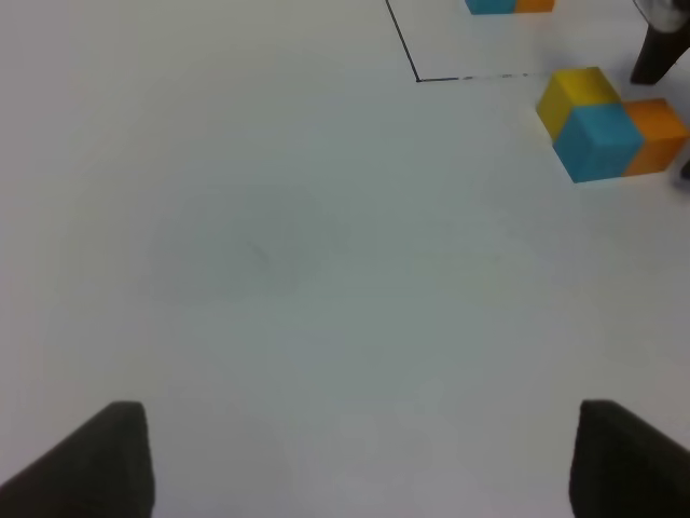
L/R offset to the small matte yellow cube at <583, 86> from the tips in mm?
Right by 170mm.
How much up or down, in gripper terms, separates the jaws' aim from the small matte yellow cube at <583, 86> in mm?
Up by 5mm.
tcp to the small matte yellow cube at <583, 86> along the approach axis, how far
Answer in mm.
~395mm.
